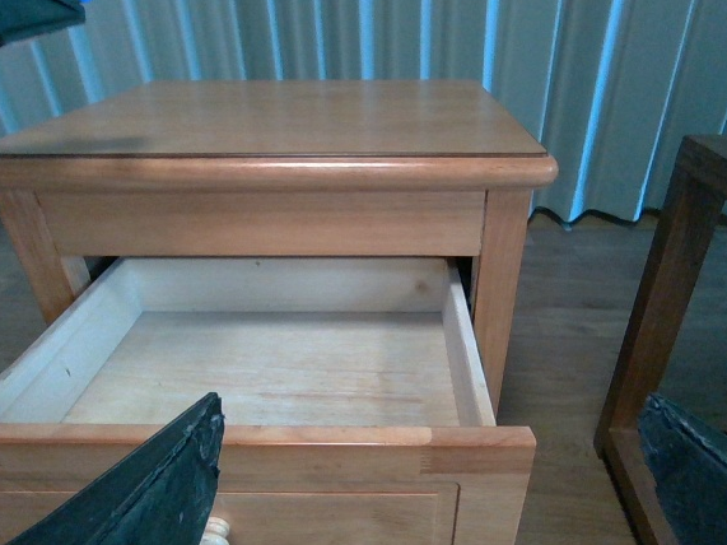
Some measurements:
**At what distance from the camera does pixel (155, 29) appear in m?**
1.283

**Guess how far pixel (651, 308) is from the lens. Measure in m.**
0.631

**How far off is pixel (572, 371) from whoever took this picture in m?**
0.954

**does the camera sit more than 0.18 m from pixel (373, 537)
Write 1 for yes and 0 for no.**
1

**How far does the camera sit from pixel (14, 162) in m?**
0.417

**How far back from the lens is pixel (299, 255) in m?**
0.454

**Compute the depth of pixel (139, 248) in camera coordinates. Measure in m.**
0.458

